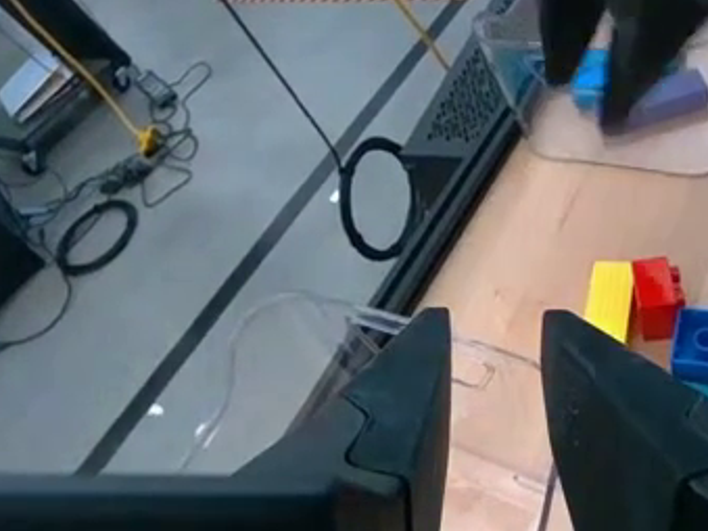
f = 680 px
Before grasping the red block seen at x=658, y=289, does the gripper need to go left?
no
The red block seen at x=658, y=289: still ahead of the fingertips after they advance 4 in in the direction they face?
yes
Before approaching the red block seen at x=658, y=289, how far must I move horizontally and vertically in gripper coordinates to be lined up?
right 4.2 in / down 3.7 in
